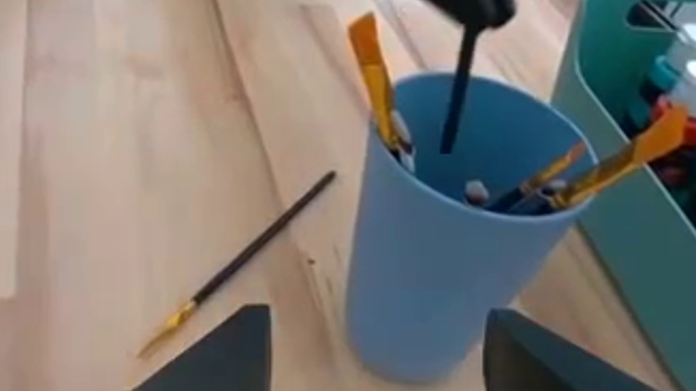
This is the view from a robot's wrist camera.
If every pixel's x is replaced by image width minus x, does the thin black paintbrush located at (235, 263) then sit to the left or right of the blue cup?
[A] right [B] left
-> A
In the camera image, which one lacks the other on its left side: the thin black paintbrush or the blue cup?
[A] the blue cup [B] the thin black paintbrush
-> B
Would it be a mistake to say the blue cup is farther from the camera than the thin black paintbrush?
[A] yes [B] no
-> A
